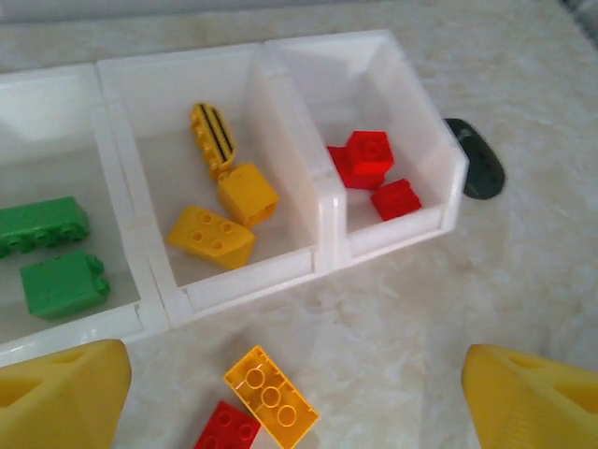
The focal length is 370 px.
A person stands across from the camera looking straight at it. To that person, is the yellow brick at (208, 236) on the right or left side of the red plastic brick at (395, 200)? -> Right
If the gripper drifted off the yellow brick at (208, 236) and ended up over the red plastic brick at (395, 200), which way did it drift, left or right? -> Right
